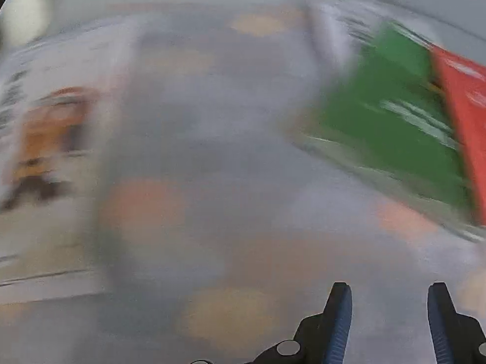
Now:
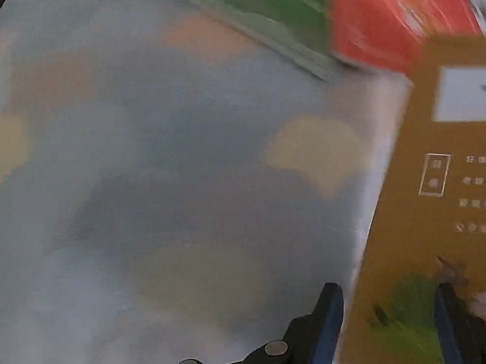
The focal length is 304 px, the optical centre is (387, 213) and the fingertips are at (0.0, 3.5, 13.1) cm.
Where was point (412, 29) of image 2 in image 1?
out of view
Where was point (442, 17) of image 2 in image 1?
out of view
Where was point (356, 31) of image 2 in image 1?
out of view
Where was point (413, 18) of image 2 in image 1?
out of view
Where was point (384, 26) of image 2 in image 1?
out of view
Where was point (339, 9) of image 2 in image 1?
[478, 181]
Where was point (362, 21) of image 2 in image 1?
out of view
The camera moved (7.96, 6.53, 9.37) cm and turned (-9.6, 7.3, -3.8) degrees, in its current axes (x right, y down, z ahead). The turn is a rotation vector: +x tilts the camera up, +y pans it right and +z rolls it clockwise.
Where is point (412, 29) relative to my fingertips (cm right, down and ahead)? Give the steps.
Same point in image 1: out of view, so can't triangulate
Depth by eye ≈ 19.5 cm
Right of the camera ≈ 1.9 cm
Down from the camera ≈ -13.7 cm
From the fingertips = (right, down, depth) − fingertips = (1.9, -13.7, 19.5) − (0.0, 3.5, 13.1) = (1.9, -17.2, 6.4) cm
Between the fingers? no
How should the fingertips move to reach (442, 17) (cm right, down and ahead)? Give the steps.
Same point in image 1: out of view, so can't triangulate
Depth by eye ≈ 22.3 cm
Right of the camera ≈ 4.9 cm
Down from the camera ≈ -17.3 cm
From the fingertips = (right, down, depth) − fingertips = (4.9, -17.3, 22.3) − (0.0, 3.5, 13.1) = (4.9, -20.8, 9.2) cm
Between the fingers? no
